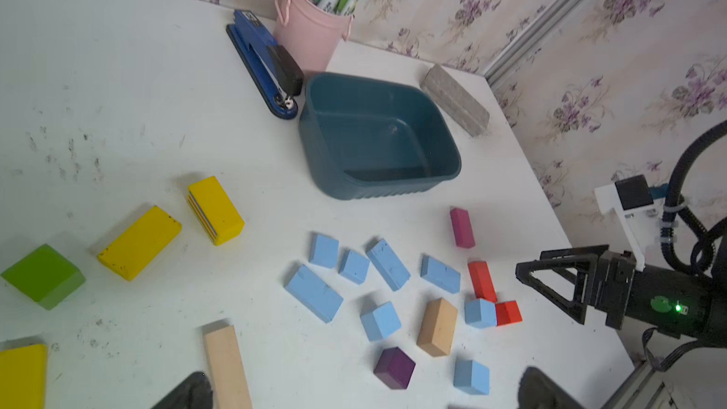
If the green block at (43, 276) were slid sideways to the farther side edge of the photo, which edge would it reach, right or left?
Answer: right
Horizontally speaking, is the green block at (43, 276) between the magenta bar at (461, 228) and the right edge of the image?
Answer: no
